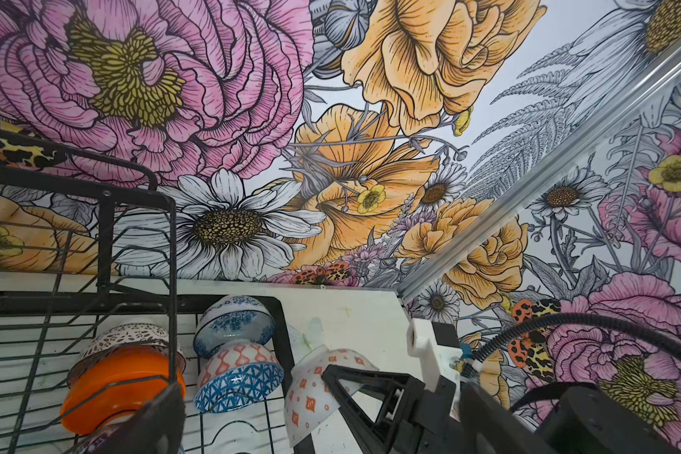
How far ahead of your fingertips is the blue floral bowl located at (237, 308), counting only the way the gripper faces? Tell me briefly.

About 247 millimeters along the axis.

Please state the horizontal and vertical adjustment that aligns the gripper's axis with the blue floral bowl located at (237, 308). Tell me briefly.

You'd move 114 millimeters to the left and 162 millimeters down.

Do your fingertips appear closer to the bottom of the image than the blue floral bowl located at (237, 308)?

Yes.

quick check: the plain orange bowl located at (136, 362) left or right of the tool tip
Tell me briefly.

left

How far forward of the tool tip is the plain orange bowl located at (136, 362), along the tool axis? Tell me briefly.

About 150 millimeters along the axis.

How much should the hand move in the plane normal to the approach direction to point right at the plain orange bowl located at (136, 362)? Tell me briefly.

Move 191 millimeters to the left and 149 millimeters down.

